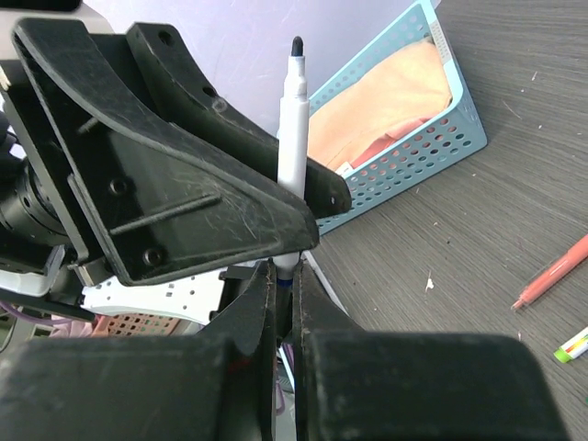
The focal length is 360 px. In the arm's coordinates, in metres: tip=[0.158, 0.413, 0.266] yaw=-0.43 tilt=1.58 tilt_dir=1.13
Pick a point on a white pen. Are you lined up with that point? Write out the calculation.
White pen: at (295, 106)
Where the gripper would land if it went straight down: (283, 267)
Error right in the image ≈ 0.053 m
Error up in the image ≈ 0.011 m
Image right, in the arm's axes = (cos(yaw), sin(yaw)) = (cos(-0.43), sin(-0.43)) = (0.909, -0.417)
Image up, in the arm's axes = (-sin(yaw), cos(yaw)) = (0.417, 0.909)
Move = error right × image right + error up × image up = 0.053 × (0.909, -0.417) + 0.011 × (0.417, 0.909) = (0.053, -0.012) m
New position = tip + move = (0.158, 0.413) + (0.053, -0.012) = (0.211, 0.401) m
Distance to move = √(0.053² + (-0.012)²) = 0.054 m
Lined up (within 0.02 m)? 0.054 ≥ 0.02, so no
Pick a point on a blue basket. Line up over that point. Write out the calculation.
Blue basket: at (424, 153)
Where the gripper would land if it went straight down: (283, 267)
Error right in the image ≈ 0.007 m
Error up in the image ≈ 0.231 m
Image right, in the arm's axes = (cos(yaw), sin(yaw)) = (cos(-0.43), sin(-0.43)) = (0.909, -0.417)
Image up, in the arm's axes = (-sin(yaw), cos(yaw)) = (0.417, 0.909)
Move = error right × image right + error up × image up = 0.007 × (0.909, -0.417) + 0.231 × (0.417, 0.909) = (0.103, 0.207) m
New position = tip + move = (0.158, 0.413) + (0.103, 0.207) = (0.261, 0.620) m
Distance to move = √(0.103² + 0.207²) = 0.231 m
Lined up before the move (within 0.02 m)? 0.231 ≥ 0.02, so no
